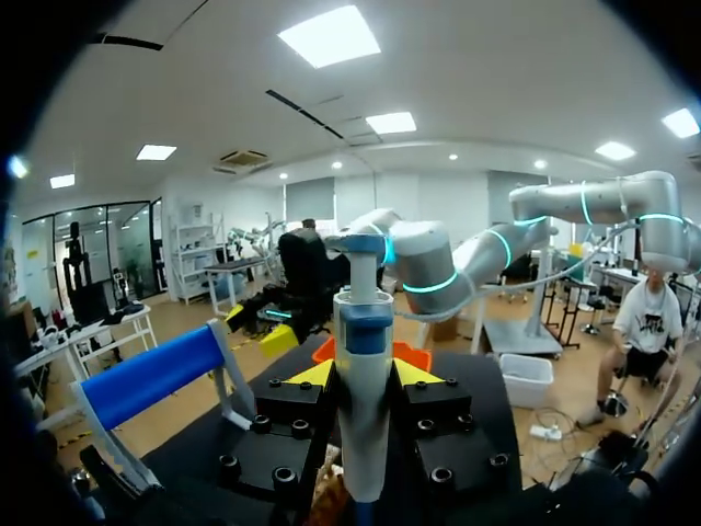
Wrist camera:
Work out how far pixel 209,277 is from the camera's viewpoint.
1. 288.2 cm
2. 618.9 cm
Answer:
1. 288.2 cm
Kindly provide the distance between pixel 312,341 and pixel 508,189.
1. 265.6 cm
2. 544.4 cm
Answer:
2. 544.4 cm
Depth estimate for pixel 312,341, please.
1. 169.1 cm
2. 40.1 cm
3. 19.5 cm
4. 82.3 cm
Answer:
4. 82.3 cm
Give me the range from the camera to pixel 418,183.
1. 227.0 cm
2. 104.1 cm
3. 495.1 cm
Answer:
3. 495.1 cm
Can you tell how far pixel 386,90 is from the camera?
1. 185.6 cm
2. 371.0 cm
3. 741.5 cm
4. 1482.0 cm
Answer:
1. 185.6 cm
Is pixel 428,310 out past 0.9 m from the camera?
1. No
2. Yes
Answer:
1. No
